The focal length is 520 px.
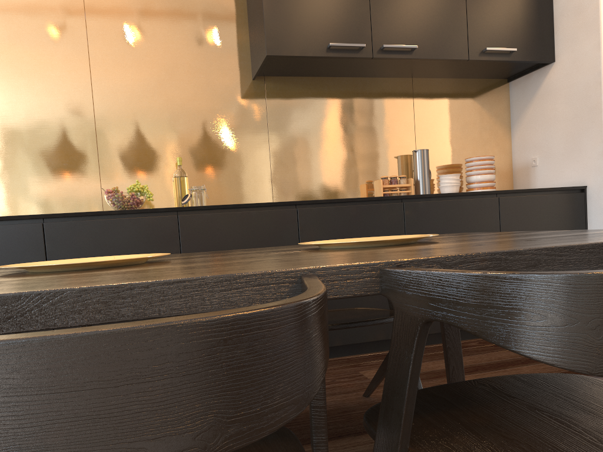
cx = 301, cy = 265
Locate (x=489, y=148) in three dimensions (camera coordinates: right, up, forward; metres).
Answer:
(1.40, 0.87, 3.89)

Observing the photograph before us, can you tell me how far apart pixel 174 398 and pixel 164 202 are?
3.06 meters

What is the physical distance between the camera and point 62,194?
10.3 feet

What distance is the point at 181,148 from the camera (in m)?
3.31

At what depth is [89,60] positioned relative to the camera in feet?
10.3

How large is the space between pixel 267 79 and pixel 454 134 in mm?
1428

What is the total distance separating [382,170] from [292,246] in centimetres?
222

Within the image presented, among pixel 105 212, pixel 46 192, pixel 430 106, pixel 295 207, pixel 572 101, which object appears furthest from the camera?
pixel 430 106

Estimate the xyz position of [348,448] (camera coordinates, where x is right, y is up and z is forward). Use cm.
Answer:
(16, -61, 172)

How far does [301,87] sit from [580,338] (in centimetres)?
326

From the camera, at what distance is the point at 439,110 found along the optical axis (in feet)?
12.4

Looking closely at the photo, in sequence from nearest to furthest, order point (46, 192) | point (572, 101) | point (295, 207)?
point (295, 207) → point (46, 192) → point (572, 101)

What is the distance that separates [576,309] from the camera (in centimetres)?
51

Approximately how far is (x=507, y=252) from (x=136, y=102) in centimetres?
297

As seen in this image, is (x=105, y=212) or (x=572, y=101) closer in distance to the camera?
(x=105, y=212)

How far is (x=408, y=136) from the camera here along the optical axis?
3720mm

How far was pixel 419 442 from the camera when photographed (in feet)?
2.54

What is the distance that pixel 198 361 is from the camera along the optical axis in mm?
383

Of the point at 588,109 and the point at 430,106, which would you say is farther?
the point at 430,106

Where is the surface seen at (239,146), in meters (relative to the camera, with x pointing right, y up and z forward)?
(-0.41, 0.78, 3.41)

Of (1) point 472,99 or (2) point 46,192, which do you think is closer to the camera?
(2) point 46,192

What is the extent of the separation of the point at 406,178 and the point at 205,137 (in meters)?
1.44

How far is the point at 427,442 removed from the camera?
77 centimetres
